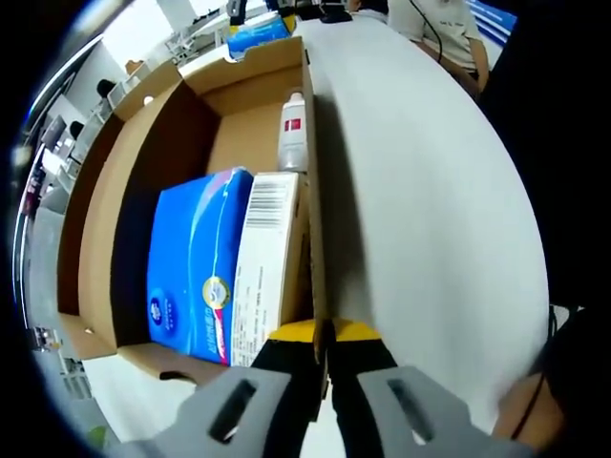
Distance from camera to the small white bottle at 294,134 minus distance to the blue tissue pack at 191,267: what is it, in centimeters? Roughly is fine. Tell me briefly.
Looks like 5cm.
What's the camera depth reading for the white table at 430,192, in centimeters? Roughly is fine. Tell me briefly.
17cm or so.
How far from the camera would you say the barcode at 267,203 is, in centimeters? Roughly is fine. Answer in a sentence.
I'd estimate 11cm.
